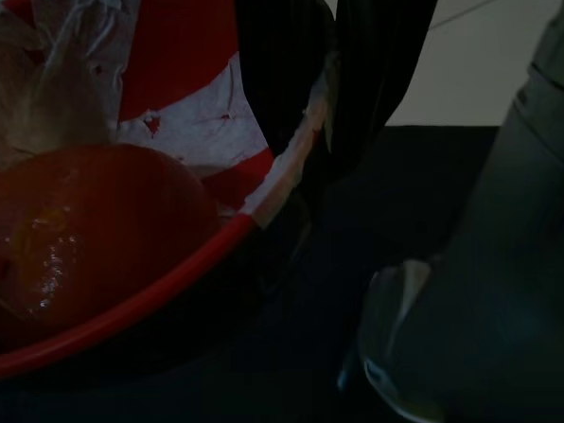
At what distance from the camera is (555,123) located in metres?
0.071

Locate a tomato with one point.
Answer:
(84, 228)

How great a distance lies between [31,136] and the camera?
13.5cm

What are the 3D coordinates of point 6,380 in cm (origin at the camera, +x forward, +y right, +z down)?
(6.1, -4.4, 2.7)

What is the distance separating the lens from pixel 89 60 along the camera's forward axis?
0.465 feet

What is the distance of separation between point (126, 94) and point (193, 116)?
0.089 feet

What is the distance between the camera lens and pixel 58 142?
0.137 meters

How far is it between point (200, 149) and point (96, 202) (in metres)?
0.051

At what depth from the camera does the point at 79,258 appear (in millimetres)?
84

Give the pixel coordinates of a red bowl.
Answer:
(159, 274)

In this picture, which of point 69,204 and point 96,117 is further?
point 96,117

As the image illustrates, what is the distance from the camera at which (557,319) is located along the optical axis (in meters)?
0.082

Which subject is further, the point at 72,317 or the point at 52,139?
the point at 52,139

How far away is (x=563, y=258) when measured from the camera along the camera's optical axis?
2.95 inches

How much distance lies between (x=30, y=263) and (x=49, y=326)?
0.049 ft

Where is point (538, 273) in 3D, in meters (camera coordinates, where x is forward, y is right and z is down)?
(0.080, 0.054, 0.013)

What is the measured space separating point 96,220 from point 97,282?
0.046 ft

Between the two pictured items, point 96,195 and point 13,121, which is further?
point 13,121

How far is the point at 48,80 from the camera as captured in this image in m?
0.139
